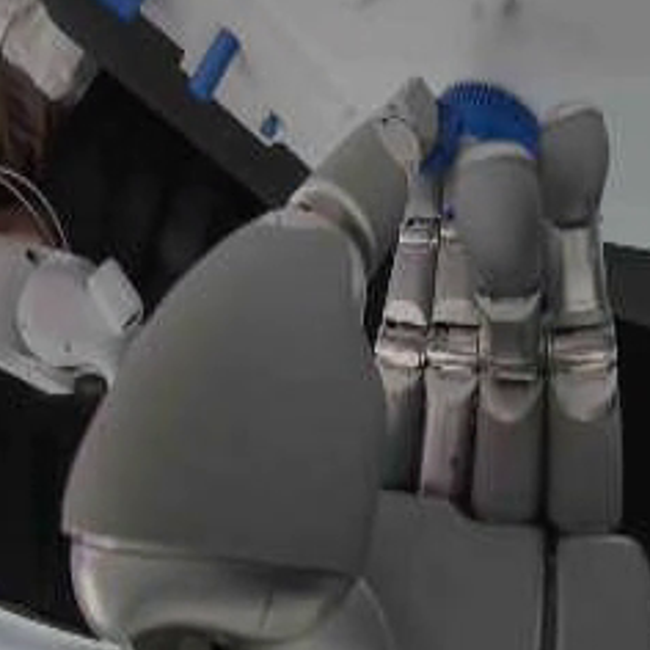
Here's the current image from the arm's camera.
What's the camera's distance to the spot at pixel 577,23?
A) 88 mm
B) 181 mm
A)
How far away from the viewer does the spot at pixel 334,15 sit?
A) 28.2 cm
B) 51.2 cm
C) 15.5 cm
C)
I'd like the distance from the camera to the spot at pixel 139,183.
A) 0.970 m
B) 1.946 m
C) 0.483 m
A)
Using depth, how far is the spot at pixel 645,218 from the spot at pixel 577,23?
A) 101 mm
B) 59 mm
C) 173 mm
A)
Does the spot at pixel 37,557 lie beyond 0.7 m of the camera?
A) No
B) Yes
B)
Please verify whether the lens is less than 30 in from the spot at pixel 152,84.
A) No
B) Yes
B)
